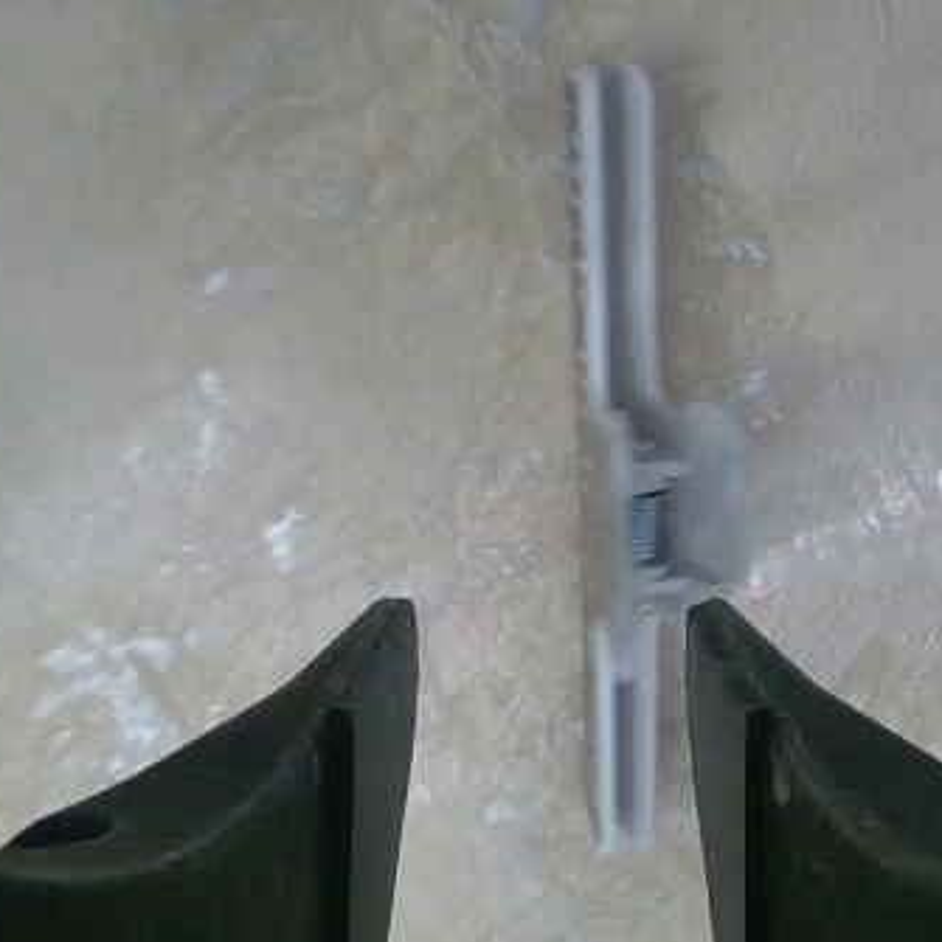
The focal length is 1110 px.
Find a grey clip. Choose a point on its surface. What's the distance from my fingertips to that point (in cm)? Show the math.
Where the fingertips would meet: at (552, 624), depth ~ 15.0 cm
Grey clip: at (628, 521), depth ~ 21.7 cm
Ahead = object depth - fingertip depth = 21.7 - 15.0 = 6.7 cm
Right of the fingertips ~ 1.4 cm
Down from the fingertips ~ -1.3 cm
Distance = sqrt(ahead**2 + right**2 + down**2) = sqrt(6.7**2 + 1.4**2 + (-1.3)**2) = 7.0 cm
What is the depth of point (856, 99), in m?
0.19
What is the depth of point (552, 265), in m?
0.20
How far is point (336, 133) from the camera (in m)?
0.20
